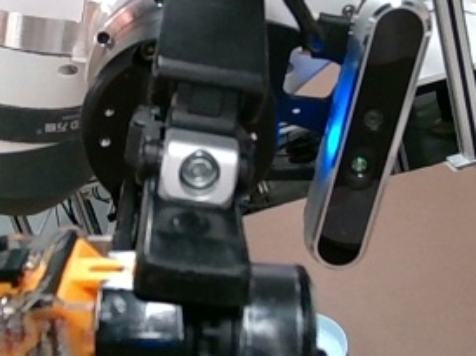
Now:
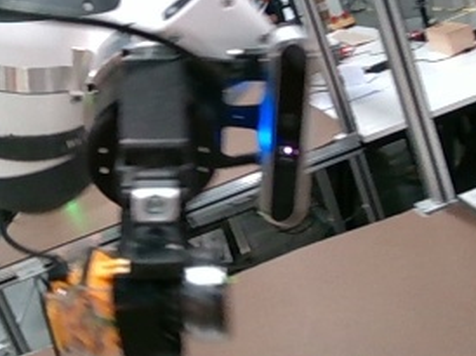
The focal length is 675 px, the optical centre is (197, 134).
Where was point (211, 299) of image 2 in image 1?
moved
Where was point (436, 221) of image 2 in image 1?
[466, 177]
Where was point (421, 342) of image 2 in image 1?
[442, 297]
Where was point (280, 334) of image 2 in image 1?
hidden
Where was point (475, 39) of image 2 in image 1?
out of view
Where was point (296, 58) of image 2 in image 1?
moved
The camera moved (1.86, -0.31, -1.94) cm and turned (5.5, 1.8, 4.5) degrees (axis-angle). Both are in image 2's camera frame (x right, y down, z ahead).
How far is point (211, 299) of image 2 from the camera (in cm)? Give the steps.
In image 1: it moved, so can't triangulate
Depth: about 42.3 cm
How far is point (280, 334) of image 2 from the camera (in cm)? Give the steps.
In image 1: hidden, so can't triangulate
Depth: about 108.4 cm
